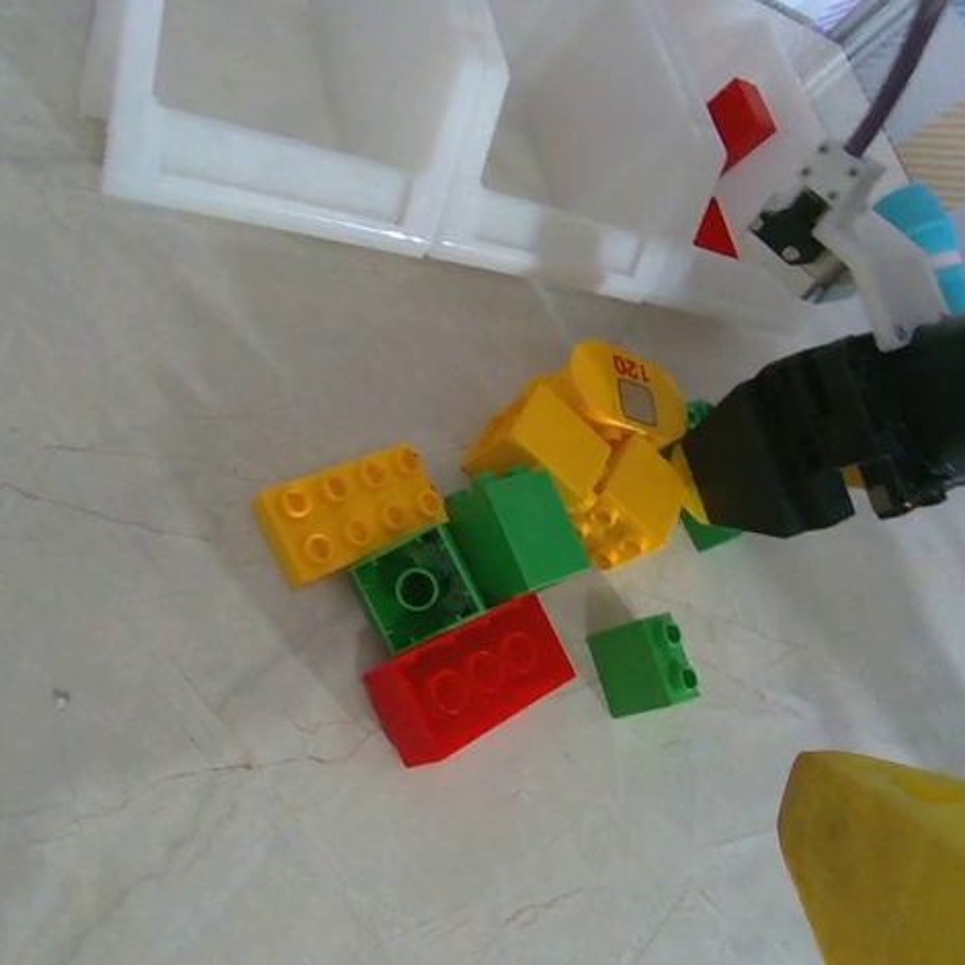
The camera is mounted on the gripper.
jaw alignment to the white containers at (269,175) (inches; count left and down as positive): (1.3, -2.0)
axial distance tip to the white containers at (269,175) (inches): 8.5
